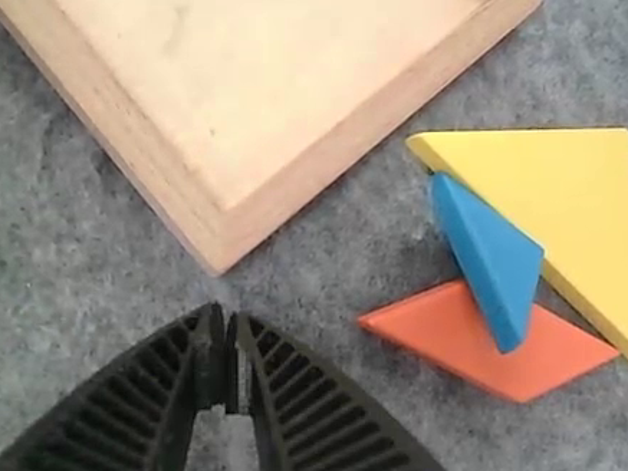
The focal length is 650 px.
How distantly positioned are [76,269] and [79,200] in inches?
0.61

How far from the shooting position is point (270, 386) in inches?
4.38

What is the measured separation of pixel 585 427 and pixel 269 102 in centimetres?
12.2

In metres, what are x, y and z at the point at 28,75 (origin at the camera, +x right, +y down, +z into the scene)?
(-0.064, -0.036, 0.142)

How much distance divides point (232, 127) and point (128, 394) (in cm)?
7.4

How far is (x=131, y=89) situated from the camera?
148 millimetres

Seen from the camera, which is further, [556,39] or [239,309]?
[556,39]

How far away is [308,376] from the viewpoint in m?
0.112

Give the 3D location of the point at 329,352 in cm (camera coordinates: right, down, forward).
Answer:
(0.4, 2.9, 16.1)

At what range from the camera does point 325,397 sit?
10.5cm

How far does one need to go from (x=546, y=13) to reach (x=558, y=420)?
0.116 m

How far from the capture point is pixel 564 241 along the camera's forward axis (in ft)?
0.589

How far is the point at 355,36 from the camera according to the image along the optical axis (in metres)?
0.171

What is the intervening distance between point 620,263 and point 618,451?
0.169ft

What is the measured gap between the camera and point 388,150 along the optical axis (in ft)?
0.569

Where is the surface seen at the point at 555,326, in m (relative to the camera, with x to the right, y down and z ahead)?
(0.062, 0.024, 0.178)

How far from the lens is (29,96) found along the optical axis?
0.465ft

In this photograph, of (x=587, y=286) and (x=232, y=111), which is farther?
(x=587, y=286)

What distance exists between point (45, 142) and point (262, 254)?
2.22 inches

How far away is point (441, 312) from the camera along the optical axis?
166 millimetres

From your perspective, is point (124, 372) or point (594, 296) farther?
point (594, 296)

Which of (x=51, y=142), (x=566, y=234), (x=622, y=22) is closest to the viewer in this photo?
(x=51, y=142)

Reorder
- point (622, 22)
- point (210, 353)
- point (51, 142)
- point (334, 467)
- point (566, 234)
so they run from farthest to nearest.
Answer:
point (622, 22) → point (566, 234) → point (51, 142) → point (210, 353) → point (334, 467)
